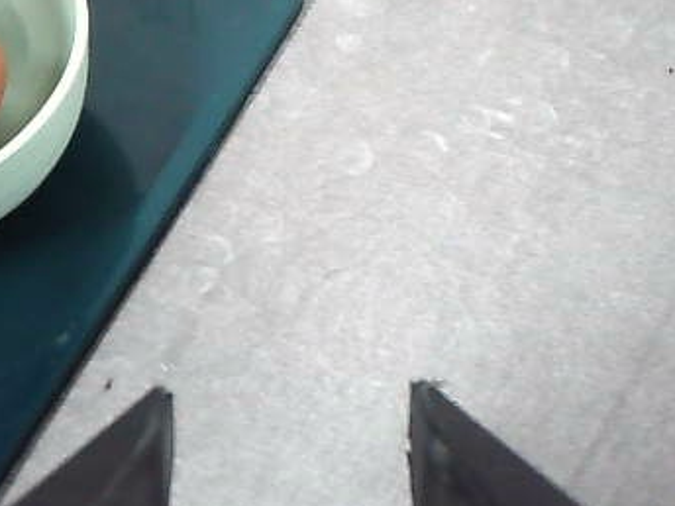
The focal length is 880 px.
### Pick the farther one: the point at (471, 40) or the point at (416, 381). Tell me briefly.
Farther: the point at (471, 40)

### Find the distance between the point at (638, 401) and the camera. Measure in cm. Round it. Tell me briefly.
28 cm or so.

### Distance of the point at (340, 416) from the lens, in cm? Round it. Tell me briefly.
About 27 cm.

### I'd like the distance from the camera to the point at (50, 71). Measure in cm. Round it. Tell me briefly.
29 cm or so.

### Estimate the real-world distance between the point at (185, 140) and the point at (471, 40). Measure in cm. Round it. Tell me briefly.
My estimate is 12 cm.

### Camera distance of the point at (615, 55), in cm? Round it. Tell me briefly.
Roughly 35 cm from the viewpoint.

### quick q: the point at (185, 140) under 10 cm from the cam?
no

